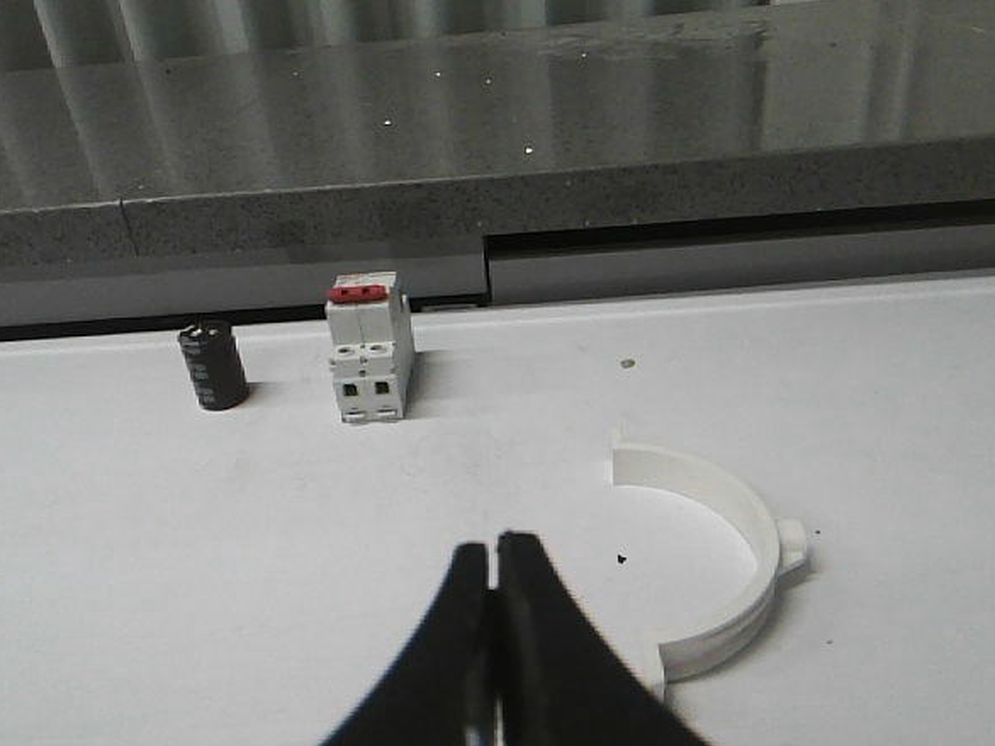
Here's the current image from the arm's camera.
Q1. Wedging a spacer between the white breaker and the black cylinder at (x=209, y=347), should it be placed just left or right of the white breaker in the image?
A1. left

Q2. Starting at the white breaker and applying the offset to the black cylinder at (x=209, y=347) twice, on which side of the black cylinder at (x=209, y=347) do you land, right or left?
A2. left

